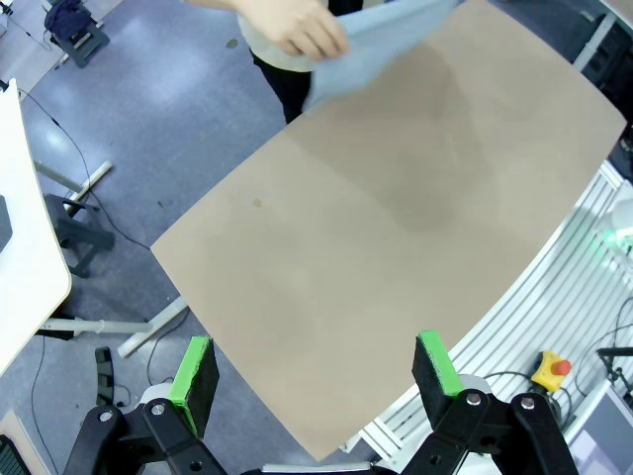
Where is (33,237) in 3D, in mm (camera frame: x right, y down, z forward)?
(-855, -22, 848)

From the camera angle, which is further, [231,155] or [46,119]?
[46,119]

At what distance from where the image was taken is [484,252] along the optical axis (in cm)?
68.7

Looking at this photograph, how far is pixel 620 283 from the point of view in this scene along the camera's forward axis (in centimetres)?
74.7

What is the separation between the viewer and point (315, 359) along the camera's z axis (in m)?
0.68

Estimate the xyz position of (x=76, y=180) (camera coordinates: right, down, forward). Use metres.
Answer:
(-1.546, -0.413, 1.942)

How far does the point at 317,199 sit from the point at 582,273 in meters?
0.73

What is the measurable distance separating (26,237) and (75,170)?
1386mm

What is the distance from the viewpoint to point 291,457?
145.9cm

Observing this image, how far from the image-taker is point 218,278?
74.2 cm

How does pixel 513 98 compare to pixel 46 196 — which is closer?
pixel 513 98

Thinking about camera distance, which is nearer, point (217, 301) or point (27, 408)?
point (217, 301)

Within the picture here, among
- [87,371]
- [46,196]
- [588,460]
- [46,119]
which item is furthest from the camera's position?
[46,119]

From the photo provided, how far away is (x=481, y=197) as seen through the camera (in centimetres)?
71.3

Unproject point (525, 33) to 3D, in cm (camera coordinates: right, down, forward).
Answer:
(62.3, -62.6, 80.1)

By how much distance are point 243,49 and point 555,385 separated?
2.27m

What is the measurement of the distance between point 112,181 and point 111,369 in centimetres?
108.9

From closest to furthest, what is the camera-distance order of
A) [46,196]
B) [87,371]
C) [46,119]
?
[46,196], [87,371], [46,119]

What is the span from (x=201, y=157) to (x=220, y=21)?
43.49 inches

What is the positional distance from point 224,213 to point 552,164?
0.78 m

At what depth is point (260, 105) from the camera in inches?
73.49

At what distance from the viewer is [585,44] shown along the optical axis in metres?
1.74

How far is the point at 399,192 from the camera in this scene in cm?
73.6
